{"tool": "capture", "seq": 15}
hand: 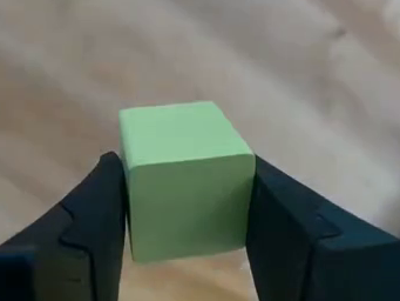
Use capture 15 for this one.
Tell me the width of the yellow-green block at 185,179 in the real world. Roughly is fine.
3 centimetres
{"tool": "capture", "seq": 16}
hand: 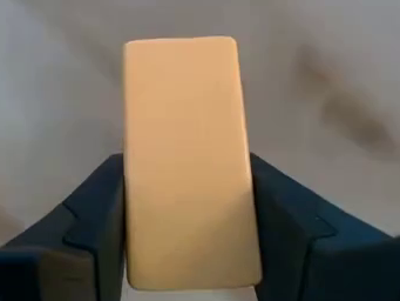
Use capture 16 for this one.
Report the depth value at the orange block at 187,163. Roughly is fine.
8 centimetres
